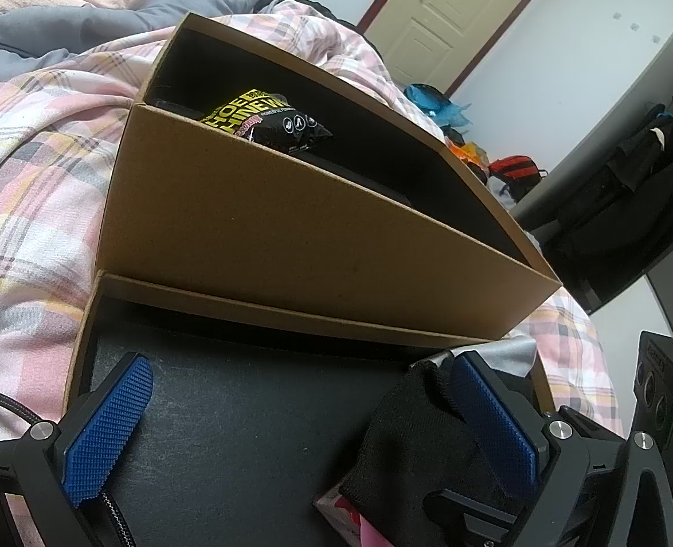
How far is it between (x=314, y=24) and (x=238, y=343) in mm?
536

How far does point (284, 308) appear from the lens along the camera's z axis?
15.4 cm

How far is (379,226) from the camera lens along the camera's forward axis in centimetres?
12.9

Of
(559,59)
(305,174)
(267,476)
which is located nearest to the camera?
(305,174)

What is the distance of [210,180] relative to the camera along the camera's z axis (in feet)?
0.315

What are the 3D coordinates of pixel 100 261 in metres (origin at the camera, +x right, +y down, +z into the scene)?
(-0.084, -0.003, 0.106)

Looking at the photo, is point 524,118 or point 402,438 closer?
point 402,438

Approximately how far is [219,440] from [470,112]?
109.13 inches

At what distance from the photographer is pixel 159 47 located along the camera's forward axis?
0.245 m

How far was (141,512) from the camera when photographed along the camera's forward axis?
0.301 ft

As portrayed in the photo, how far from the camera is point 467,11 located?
6.145 ft

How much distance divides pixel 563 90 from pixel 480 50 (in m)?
0.803

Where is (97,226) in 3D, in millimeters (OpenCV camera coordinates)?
(-107, -20, 132)

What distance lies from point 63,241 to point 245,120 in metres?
0.144

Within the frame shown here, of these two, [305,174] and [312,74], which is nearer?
[305,174]

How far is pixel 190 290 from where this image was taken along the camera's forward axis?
128 mm

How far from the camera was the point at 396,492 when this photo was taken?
0.123 m

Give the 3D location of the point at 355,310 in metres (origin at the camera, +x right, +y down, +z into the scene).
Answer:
(0.009, 0.018, 0.172)

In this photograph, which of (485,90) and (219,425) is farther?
(485,90)

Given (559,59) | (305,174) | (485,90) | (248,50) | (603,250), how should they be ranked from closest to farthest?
(305,174), (248,50), (603,250), (559,59), (485,90)

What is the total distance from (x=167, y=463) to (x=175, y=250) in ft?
0.269

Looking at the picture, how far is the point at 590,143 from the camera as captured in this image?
1.015m

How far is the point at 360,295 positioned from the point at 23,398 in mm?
150
